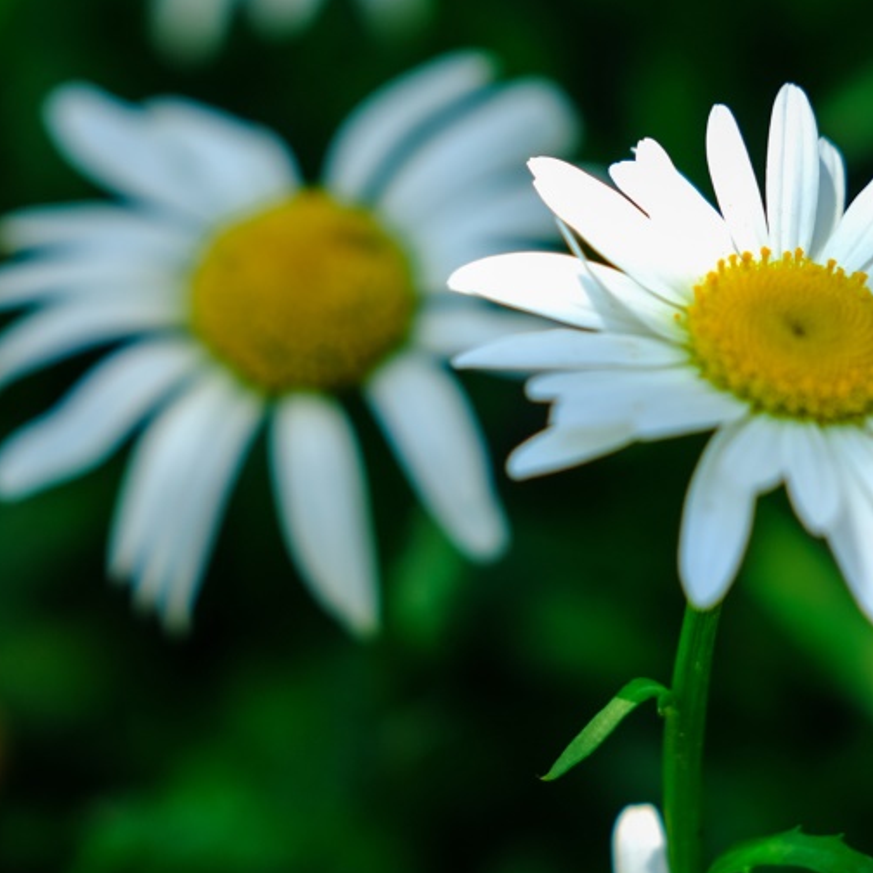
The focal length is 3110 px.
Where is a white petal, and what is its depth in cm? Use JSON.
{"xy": [326, 508], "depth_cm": 29.4}
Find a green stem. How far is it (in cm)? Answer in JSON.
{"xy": [690, 794], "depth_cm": 21.6}
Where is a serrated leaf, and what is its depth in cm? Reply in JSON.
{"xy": [792, 856], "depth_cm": 21.3}
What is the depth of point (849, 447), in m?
0.224
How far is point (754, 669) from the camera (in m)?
0.382
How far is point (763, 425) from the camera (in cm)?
22.3
